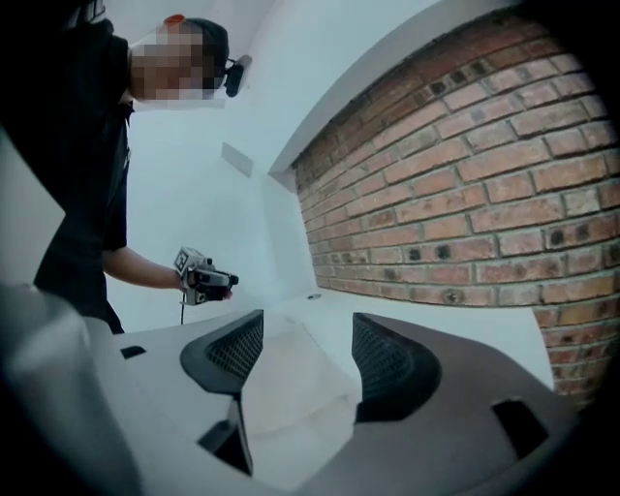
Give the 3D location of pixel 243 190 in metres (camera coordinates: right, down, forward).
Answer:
(-0.388, -0.304, 0.793)

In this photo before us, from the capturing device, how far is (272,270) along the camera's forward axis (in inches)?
27.41

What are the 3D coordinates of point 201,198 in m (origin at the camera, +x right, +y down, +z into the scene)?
(-0.594, -0.240, 0.675)

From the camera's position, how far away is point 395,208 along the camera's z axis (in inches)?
15.01

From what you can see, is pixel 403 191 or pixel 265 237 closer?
pixel 403 191

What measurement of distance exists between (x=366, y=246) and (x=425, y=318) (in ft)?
0.930

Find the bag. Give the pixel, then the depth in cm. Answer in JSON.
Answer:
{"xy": [290, 373], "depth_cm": 22.6}

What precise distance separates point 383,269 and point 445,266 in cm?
18.9

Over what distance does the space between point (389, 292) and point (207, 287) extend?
1.771ft

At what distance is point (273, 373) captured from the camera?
9.06 inches

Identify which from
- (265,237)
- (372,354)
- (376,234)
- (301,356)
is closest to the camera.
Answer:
(372,354)

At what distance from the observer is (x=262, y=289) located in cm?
71.9

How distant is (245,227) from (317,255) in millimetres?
411

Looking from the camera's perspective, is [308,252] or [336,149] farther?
[308,252]

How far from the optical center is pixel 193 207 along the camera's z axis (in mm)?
649

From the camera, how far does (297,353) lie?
0.282m

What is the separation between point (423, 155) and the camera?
28.4cm

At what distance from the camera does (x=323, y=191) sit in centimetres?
62.4
